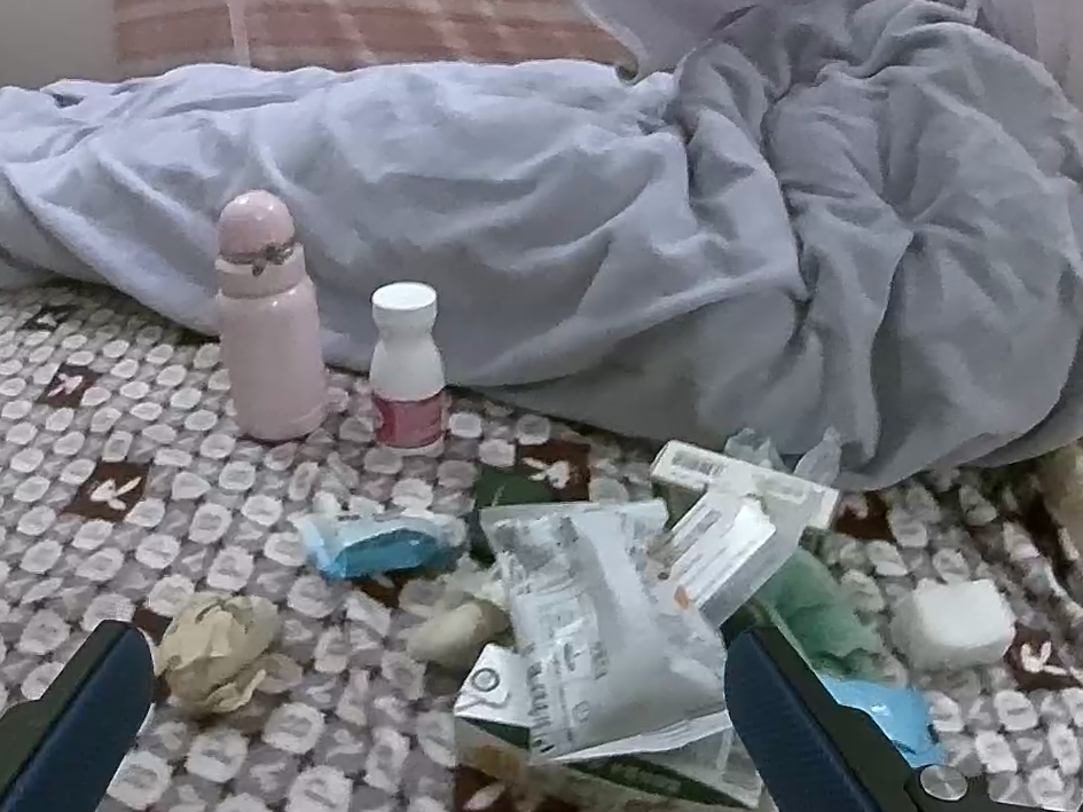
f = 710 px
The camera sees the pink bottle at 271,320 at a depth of 43 cm.
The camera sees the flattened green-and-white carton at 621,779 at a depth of 22 cm.
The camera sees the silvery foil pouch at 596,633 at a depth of 24 cm.
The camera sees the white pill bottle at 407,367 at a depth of 44 cm.
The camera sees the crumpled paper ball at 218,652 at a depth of 28 cm.
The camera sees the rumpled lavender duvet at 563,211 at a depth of 42 cm.
